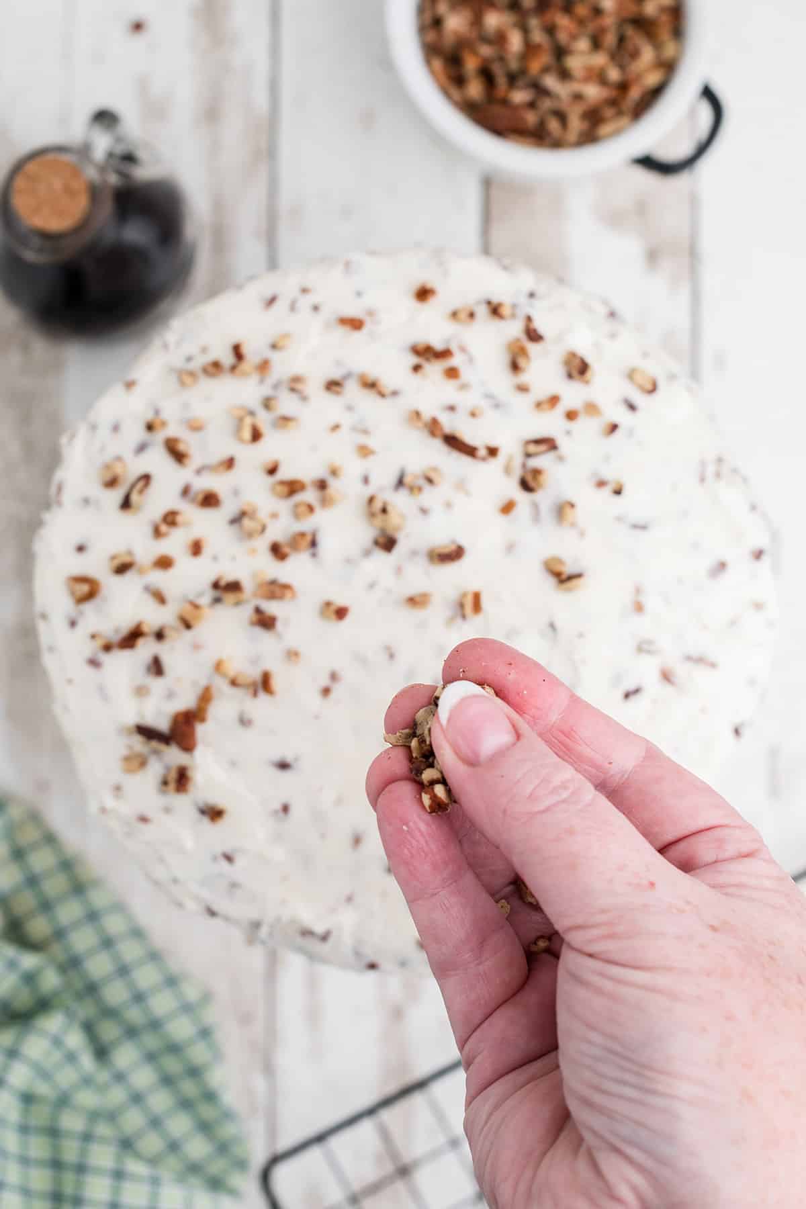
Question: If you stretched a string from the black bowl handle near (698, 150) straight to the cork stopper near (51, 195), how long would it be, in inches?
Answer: 9 inches

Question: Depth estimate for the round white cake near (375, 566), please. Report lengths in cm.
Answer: 57 centimeters

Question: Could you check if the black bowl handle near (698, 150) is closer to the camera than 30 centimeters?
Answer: no

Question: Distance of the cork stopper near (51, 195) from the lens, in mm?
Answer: 616 millimeters

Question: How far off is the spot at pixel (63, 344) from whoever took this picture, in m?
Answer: 0.70 meters

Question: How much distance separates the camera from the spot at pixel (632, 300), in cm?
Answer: 71 centimeters

